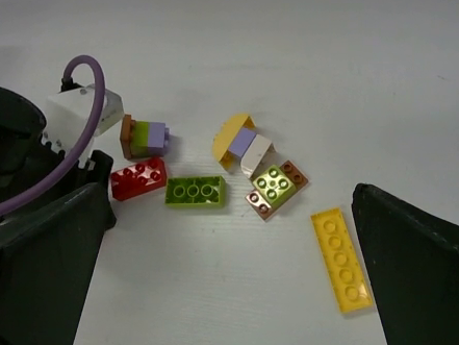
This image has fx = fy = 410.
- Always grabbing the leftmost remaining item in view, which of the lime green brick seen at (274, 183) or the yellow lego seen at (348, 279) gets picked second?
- The yellow lego
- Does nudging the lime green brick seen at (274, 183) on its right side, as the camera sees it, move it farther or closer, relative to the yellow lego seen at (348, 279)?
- Farther
